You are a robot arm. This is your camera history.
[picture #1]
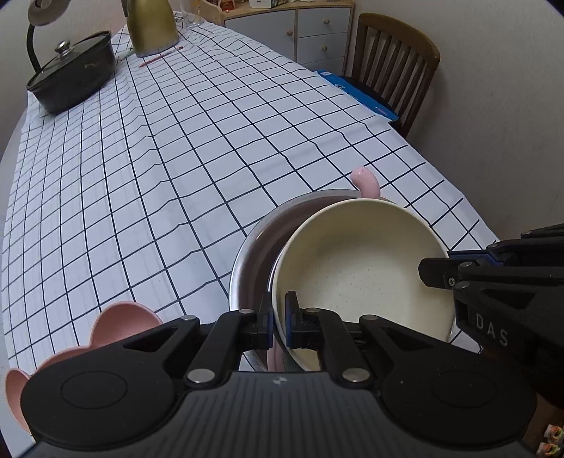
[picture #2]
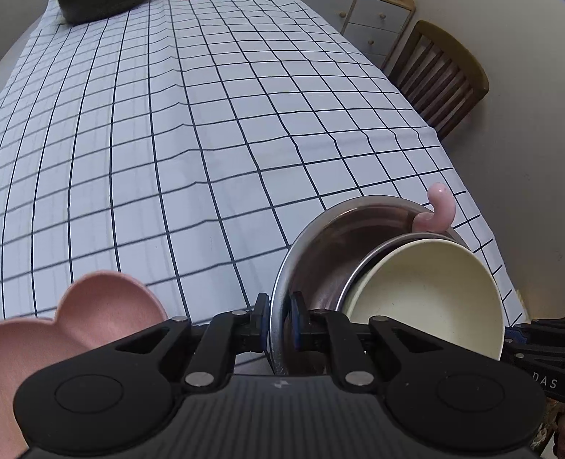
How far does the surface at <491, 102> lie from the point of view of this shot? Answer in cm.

64.9 cm

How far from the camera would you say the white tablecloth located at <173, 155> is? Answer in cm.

24.4 cm

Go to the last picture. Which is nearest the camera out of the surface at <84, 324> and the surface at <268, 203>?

The surface at <84, 324>

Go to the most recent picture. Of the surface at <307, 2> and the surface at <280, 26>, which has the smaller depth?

The surface at <280, 26>

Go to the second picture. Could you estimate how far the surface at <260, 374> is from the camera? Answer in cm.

18.2 cm

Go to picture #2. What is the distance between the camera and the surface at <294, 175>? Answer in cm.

26.1 cm

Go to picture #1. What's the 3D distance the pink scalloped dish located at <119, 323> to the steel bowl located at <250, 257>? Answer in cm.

12.8 cm

